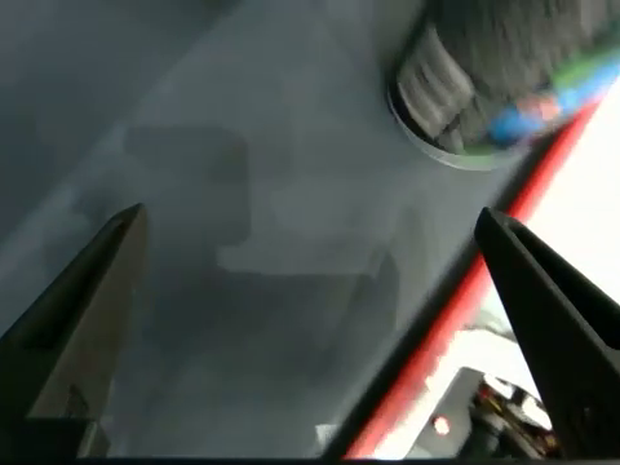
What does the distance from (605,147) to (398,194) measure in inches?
3.88

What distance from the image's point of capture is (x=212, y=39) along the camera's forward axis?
0.18 metres

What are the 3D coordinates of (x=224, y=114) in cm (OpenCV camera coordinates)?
(-3.5, -4.8, 17.0)

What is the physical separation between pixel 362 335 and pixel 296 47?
0.12 metres

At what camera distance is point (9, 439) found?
0.190ft

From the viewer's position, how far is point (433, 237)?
0.16m

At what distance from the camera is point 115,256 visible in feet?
0.32

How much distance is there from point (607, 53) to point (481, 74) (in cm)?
2.9

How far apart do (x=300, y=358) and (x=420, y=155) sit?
0.09 m

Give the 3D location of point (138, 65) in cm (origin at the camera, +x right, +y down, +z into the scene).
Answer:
(-7.2, -7.0, 17.2)

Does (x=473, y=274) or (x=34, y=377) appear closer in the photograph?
(x=34, y=377)

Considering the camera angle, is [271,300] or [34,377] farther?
[271,300]

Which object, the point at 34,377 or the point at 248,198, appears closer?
the point at 34,377

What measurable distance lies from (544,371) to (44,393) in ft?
0.33

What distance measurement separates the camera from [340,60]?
0.588ft

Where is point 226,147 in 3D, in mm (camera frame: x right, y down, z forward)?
(-33, -34, 166)

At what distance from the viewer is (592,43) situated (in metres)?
0.10

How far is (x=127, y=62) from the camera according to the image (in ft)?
0.56

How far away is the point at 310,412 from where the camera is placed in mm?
145

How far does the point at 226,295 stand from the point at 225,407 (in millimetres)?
39

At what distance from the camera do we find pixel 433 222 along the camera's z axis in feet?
0.54
